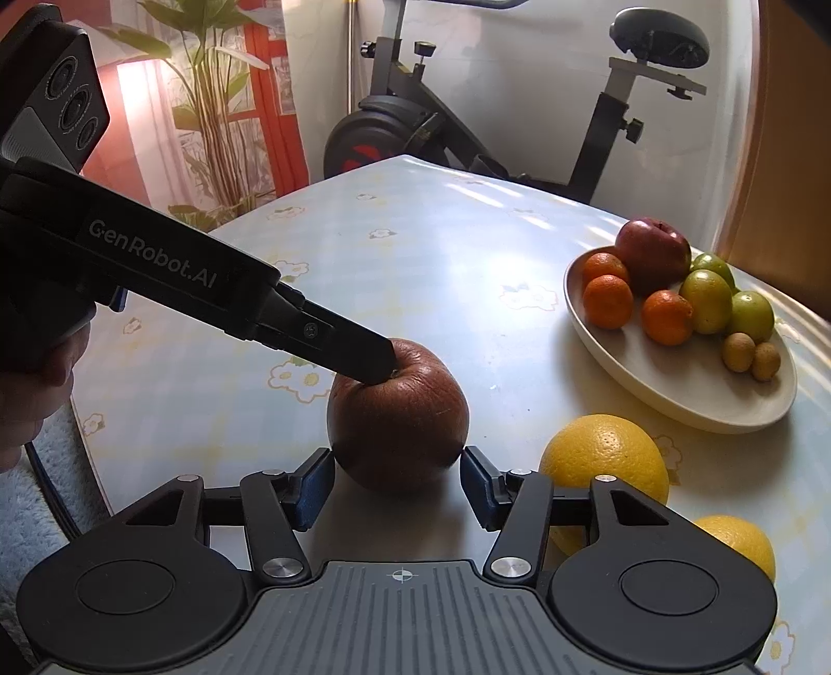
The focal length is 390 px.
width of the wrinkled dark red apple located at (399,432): 4.9 centimetres
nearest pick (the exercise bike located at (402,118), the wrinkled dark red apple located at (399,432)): the wrinkled dark red apple
